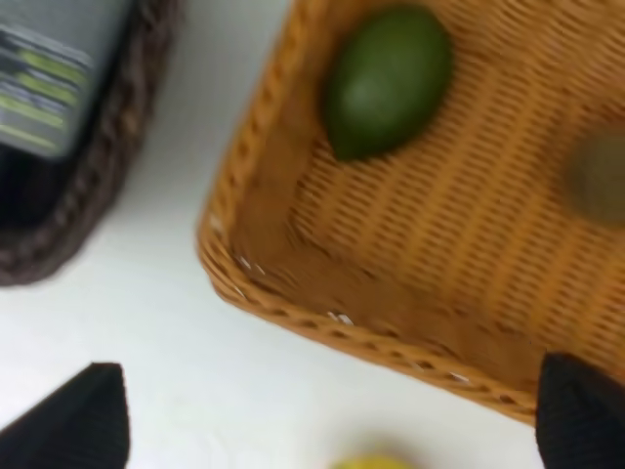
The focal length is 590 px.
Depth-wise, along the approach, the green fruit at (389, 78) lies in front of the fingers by 0.19 m.
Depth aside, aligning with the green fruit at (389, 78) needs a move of 0.04 m to the right and 0.03 m up.
